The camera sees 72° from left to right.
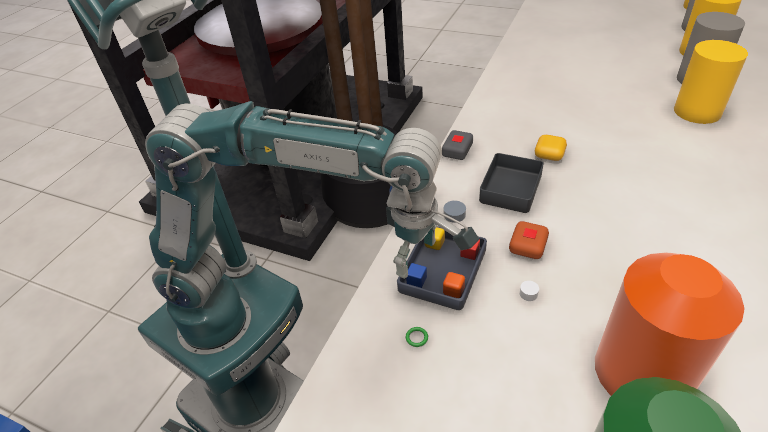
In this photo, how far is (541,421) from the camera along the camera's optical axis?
2.886ft

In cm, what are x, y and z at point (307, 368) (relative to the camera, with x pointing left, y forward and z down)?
(29.5, 205.8, 58.8)

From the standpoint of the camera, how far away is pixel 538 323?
101.6cm

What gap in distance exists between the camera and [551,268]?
3.645ft

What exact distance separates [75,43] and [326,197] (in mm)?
3213

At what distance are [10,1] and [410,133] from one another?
20.317ft

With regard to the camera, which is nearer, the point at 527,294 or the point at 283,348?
the point at 527,294

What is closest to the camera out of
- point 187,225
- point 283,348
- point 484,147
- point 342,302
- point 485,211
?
point 187,225

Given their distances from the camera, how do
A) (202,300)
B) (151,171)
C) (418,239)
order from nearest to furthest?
(418,239)
(202,300)
(151,171)

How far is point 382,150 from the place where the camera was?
704 mm

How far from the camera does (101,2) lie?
0.85 meters

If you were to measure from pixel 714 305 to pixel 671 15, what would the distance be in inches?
61.39

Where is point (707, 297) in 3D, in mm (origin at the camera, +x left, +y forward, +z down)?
(-438, 722, 110)

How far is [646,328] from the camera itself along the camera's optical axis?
2.487 feet

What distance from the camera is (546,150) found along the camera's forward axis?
4.414ft

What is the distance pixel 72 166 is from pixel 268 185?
1.31 m

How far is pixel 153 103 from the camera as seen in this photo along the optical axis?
3609 millimetres

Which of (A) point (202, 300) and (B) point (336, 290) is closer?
(A) point (202, 300)

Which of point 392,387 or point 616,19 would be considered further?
point 616,19

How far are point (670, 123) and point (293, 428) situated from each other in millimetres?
1234

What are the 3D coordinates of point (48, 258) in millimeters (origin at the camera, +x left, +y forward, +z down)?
(1634, 2601, 207)

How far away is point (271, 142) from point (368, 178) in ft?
0.47

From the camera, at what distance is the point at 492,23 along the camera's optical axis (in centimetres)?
411.3
